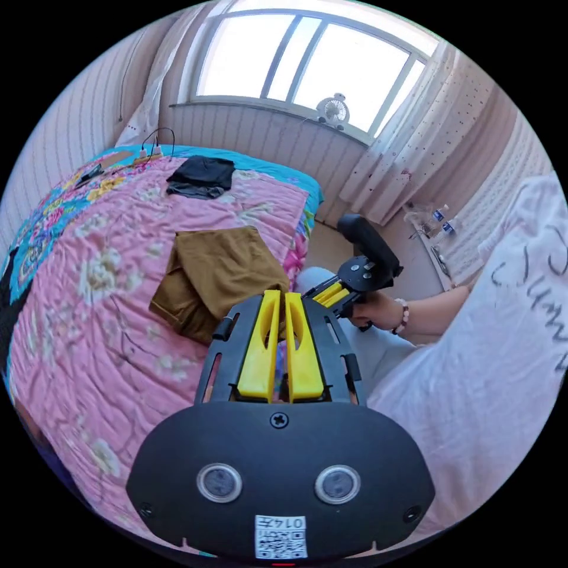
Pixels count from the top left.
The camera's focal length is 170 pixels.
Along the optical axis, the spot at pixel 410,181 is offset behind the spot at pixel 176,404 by 29 inches.
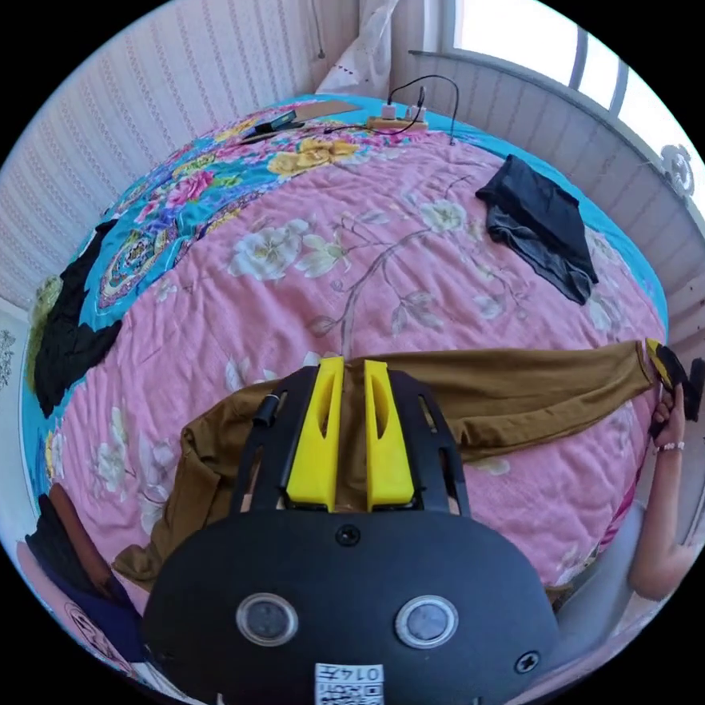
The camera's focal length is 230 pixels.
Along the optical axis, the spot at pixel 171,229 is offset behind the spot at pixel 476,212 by 2 inches.
